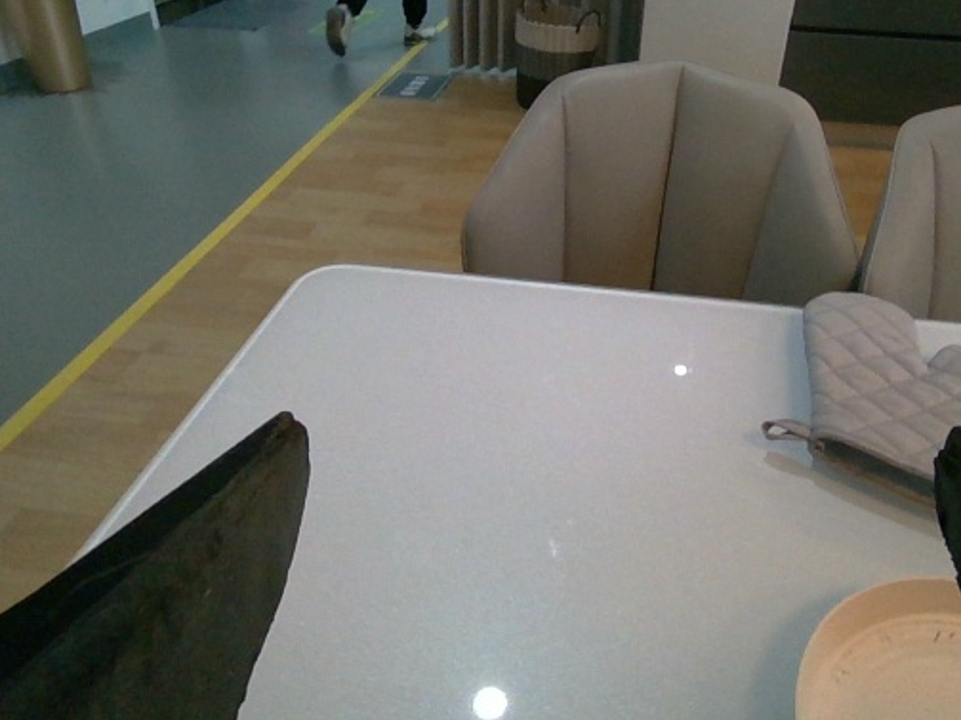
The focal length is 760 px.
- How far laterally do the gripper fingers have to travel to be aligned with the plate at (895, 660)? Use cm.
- Right 19.6 centimetres.
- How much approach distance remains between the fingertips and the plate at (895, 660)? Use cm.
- Approx. 19.7 centimetres.
